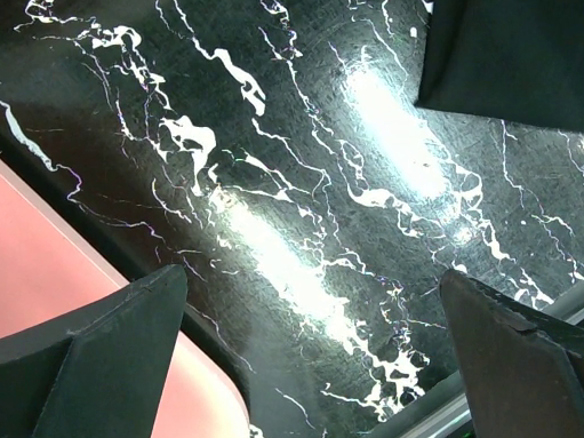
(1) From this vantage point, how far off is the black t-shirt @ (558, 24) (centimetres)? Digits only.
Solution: 31.5
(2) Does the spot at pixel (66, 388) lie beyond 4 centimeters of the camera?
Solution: yes
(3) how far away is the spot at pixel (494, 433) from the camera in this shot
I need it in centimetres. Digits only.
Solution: 10.5
